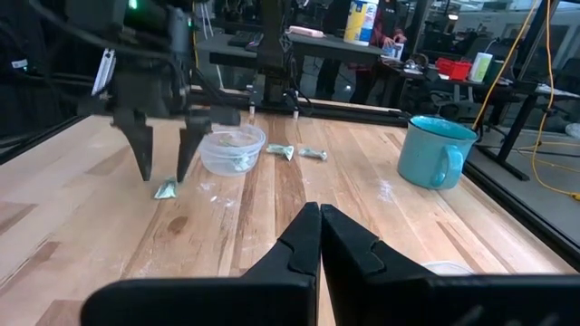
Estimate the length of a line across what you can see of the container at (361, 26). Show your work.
True size: about 10.4 cm
Edge pixels: (348, 18), (372, 23)
Apparent size = sqrt((372 - 348)^2 + (23 - 18)^2) = 25 px
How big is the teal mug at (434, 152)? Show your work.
True size: about 9.4 cm
Edge pixels: (404, 142), (463, 163)
Apparent size = sqrt((463 - 404)^2 + (163 - 142)^2) = 63 px
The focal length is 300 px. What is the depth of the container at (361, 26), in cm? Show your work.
Distance = focal length * true size / apparent size = 300 * 10.4 / 25 = 124.8 cm
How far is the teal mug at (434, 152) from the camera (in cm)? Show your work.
Distance = focal length * true size / apparent size = 300 * 9.4 / 63 = 44.8 cm
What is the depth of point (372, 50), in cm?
122.3
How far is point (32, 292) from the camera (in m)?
0.236
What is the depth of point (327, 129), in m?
0.681
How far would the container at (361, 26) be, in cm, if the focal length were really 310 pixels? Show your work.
Distance = focal length * true size / apparent size = 310 * 10.4 / 25 = 129.0 cm
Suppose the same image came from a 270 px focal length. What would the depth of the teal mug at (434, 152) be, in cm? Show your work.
Distance = focal length * true size / apparent size = 270 * 9.4 / 63 = 40.3 cm
